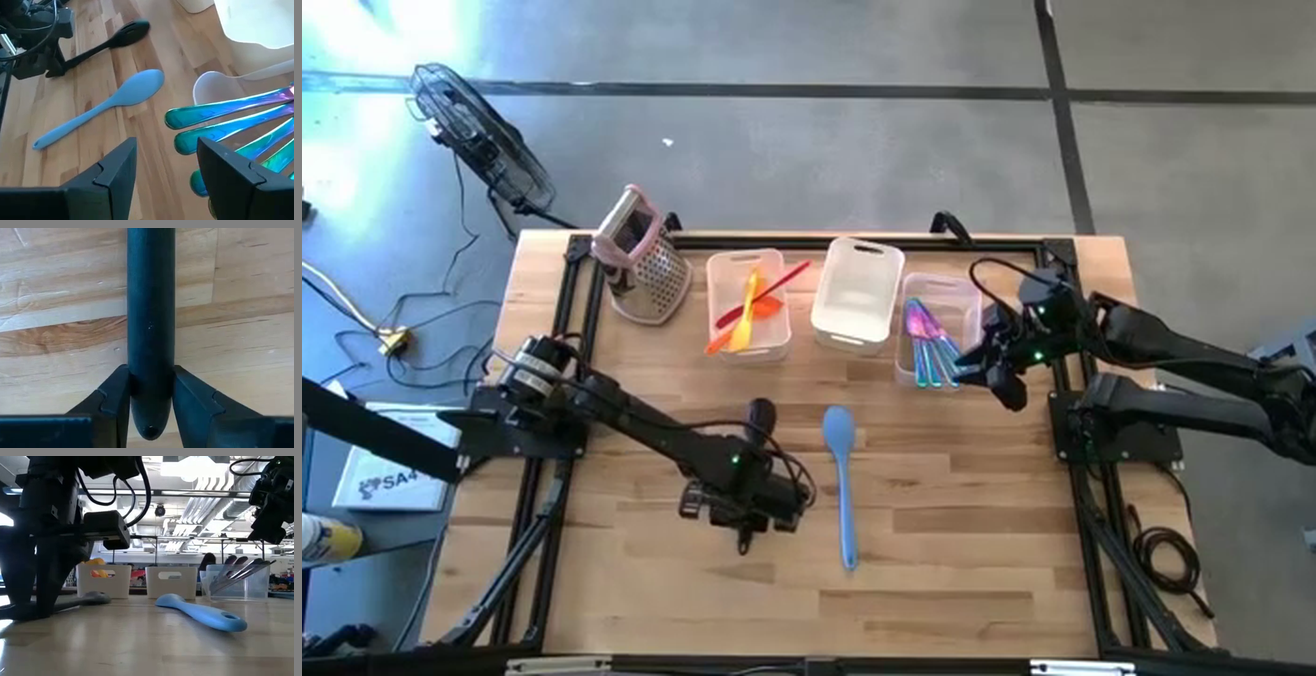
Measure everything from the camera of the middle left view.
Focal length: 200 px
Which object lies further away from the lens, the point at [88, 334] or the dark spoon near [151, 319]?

The point at [88, 334] is further.

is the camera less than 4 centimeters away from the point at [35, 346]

no

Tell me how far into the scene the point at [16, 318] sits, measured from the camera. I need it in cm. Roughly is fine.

The depth is 10 centimeters.

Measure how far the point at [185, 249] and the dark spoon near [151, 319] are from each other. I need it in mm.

Best guess: 40 millimeters.

